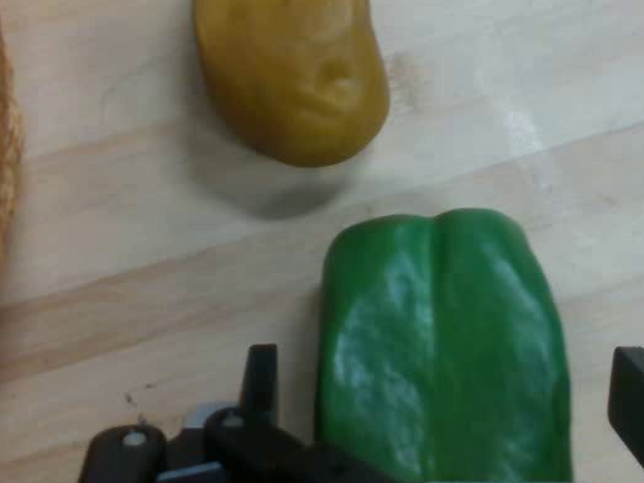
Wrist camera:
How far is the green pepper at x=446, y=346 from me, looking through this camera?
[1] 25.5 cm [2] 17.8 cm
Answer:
[2]
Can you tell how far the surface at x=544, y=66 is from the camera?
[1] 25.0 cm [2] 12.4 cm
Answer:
[1]
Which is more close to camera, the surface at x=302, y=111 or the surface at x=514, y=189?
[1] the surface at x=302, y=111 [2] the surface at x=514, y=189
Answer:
[1]
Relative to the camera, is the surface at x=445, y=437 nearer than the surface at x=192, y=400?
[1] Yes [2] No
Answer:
[1]
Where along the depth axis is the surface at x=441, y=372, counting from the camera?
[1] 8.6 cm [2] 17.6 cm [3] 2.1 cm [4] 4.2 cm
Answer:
[2]
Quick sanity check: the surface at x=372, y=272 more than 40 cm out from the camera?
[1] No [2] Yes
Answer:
[1]
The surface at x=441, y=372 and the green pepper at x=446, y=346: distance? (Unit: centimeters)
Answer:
0.6 cm
